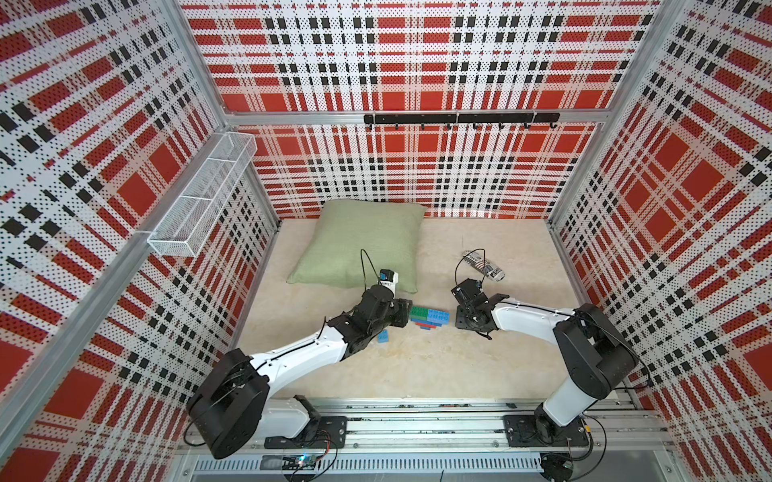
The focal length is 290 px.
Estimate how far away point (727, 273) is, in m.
0.608
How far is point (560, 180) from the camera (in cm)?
112.9
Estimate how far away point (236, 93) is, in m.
0.873
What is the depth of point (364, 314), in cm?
64.2
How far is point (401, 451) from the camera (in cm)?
73.0
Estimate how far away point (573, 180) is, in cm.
109.7
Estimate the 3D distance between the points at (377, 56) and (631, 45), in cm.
67.8
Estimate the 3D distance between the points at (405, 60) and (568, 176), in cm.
73.0
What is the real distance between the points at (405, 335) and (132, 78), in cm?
90.6
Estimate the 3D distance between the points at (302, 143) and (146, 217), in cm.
50.9
